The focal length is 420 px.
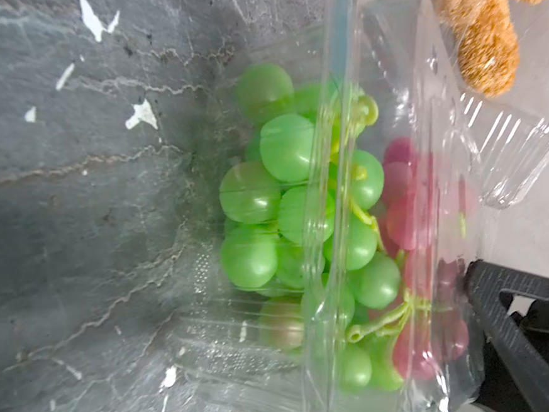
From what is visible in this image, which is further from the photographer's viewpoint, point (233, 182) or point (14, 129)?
point (233, 182)

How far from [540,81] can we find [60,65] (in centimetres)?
61.8

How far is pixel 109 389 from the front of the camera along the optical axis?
111 millimetres

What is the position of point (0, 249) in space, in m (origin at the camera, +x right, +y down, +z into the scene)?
(-0.055, 0.009, 0.093)

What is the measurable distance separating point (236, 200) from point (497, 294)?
0.390 ft

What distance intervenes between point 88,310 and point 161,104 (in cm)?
5.9

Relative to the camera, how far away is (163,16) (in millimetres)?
136

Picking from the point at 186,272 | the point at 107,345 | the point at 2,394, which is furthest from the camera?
the point at 186,272

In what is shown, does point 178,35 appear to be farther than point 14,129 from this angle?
Yes

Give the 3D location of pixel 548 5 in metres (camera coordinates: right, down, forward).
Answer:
(0.371, -0.253, 0.545)

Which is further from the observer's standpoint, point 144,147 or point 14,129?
point 144,147

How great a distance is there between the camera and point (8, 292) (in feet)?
0.31

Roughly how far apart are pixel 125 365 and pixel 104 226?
0.04 metres

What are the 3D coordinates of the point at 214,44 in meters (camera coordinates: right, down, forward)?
(-0.019, -0.052, 0.155)

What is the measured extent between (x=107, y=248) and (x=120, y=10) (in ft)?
0.19

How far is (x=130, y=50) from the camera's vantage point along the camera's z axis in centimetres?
12.4

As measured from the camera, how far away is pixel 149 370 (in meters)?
0.12

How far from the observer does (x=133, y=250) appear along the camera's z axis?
0.12m

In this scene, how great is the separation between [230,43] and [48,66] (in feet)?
0.24

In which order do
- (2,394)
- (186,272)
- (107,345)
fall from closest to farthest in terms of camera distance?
(2,394), (107,345), (186,272)

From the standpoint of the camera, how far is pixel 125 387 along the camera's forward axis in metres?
0.11

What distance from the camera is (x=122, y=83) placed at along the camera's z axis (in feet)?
0.40

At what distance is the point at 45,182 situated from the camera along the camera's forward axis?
10.2cm
